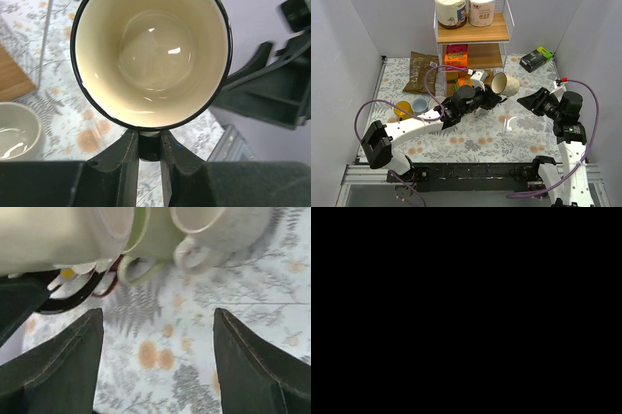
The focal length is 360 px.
**Which is nearer to the fingertips of the gripper, the speckled mug @ (224, 208) or the green cup @ (158, 230)?**
Pretty sure it's the speckled mug.

